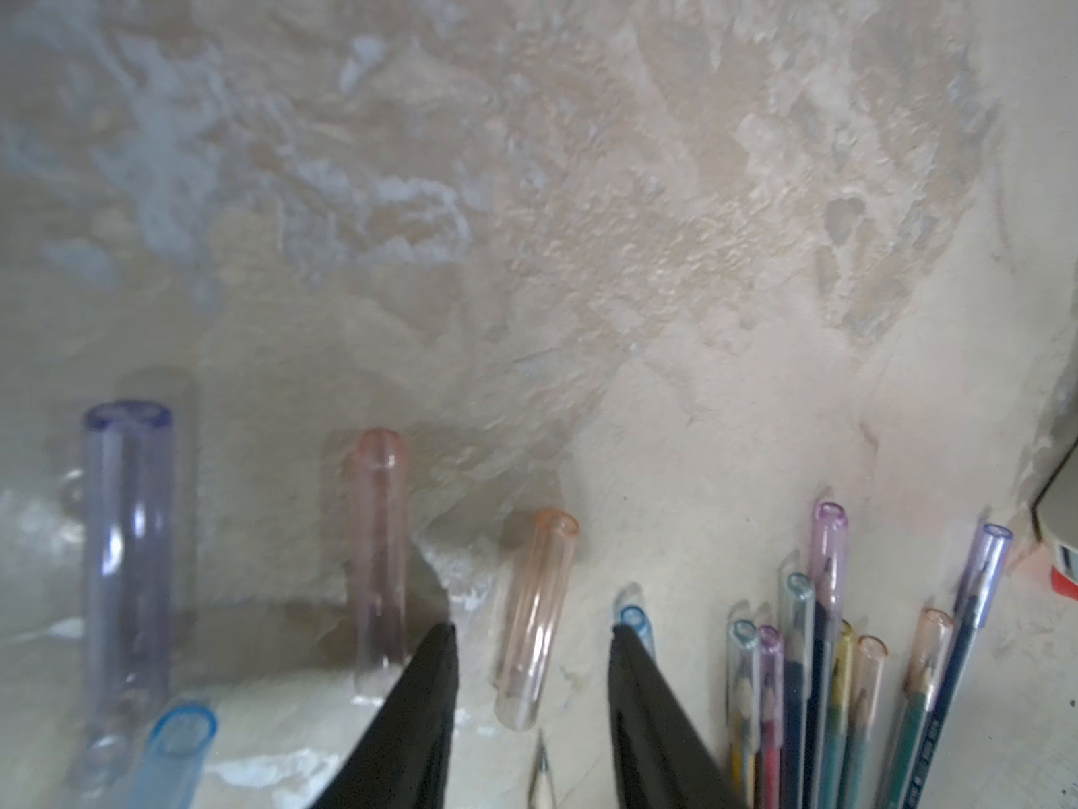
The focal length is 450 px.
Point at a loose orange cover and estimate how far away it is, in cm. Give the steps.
Pixel: (542, 595)
Edges: (505, 727), (556, 509)
Span in the image = √((556 − 505)² + (727 − 509)²) = 224 px
Actual span ≈ 5.3 cm
Depth = focal length × actual span ÷ span in the image = 450 × 5.3 ÷ 224 = 10.6 cm
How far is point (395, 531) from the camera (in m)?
0.09
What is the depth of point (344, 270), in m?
0.07
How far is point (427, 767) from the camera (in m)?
0.08
